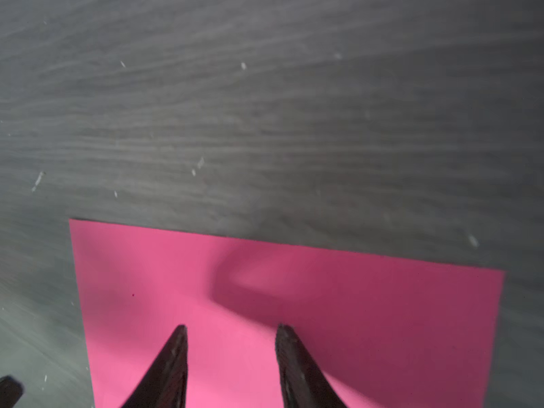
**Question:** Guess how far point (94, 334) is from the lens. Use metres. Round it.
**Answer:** 0.14 m

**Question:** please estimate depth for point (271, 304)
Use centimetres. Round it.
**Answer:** 10 cm

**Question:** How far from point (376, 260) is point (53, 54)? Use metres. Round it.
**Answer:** 0.19 m

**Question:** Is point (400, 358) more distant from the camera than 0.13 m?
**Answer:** no

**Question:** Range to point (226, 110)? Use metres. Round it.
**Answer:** 0.09 m

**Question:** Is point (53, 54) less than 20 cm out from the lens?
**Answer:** yes

